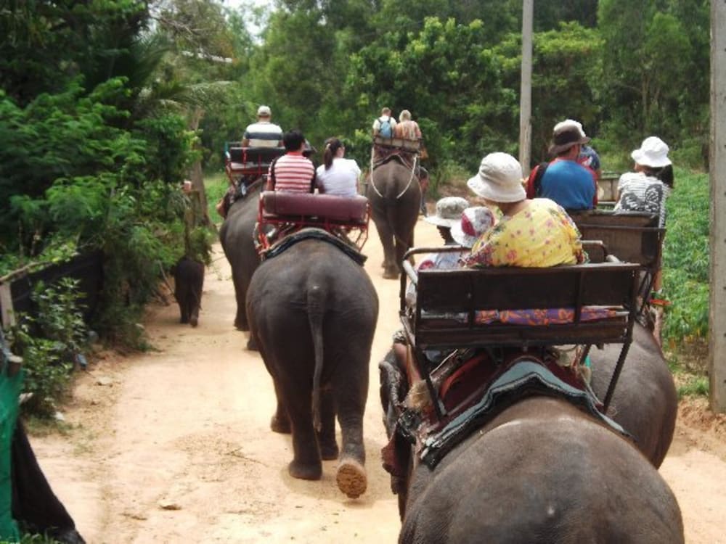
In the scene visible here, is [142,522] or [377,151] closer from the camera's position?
[142,522]

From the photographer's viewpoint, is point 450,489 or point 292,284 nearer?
point 450,489

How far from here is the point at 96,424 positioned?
9062 mm

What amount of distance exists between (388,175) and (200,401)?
24.8 feet

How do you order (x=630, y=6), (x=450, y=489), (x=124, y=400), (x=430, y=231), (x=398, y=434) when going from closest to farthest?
(x=450, y=489) → (x=398, y=434) → (x=124, y=400) → (x=430, y=231) → (x=630, y=6)

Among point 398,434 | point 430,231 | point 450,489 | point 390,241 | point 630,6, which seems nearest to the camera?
point 450,489

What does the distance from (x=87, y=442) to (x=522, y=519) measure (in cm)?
602

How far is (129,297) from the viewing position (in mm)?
12961

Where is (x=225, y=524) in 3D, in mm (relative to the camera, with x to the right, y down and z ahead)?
(-889, 1631, 7023)

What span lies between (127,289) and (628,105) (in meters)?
27.5

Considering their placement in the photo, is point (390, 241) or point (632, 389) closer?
point (632, 389)

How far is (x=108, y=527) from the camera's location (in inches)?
267

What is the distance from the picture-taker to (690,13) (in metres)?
35.0

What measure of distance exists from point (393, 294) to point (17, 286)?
23.9ft

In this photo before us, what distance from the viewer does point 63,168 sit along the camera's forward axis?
11.3 metres

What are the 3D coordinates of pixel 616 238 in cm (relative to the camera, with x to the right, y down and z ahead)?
(167, -22, 716)

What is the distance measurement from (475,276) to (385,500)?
3624mm

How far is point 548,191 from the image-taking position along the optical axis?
7.25m

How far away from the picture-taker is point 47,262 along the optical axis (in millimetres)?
9469

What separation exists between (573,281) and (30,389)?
5451 millimetres

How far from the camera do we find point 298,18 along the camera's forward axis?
32.9m

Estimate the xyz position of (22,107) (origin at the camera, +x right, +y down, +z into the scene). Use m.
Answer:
(-4.09, -1.97, 13.03)

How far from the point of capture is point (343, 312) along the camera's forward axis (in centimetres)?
760
